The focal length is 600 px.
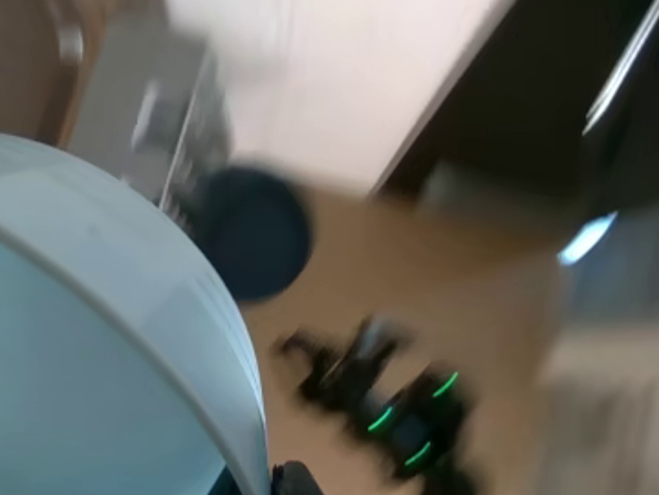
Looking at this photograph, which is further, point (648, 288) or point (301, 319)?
point (648, 288)

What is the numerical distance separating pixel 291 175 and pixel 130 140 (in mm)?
736

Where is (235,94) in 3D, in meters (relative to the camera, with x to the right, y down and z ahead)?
(-0.152, -0.242, 0.947)

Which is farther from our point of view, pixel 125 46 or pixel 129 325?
pixel 125 46

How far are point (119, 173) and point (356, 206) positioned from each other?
75.7cm

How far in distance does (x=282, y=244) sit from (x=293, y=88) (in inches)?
9.48

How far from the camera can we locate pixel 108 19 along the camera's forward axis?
1.846ft

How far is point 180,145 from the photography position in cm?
56.9

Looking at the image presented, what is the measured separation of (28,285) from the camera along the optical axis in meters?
0.121

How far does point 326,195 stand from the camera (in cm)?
124.5

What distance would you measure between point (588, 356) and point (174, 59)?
1.818 metres

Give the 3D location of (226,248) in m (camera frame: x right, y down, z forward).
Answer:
(-0.147, 0.001, 0.830)

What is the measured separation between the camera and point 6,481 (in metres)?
0.135

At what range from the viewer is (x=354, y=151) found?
42.51 inches

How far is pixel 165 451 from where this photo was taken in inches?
5.27

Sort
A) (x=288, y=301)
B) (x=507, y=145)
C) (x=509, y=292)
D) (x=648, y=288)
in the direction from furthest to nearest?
(x=648, y=288) → (x=509, y=292) → (x=288, y=301) → (x=507, y=145)

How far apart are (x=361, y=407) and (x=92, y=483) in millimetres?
557

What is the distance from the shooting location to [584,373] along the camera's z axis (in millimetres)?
2006

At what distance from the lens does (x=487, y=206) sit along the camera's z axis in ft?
4.312

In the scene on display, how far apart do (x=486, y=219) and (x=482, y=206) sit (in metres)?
0.028

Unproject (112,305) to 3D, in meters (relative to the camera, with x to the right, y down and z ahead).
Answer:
(-0.026, 0.007, 0.069)

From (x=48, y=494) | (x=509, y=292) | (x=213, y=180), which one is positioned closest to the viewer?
(x=48, y=494)

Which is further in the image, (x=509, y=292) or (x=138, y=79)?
(x=509, y=292)
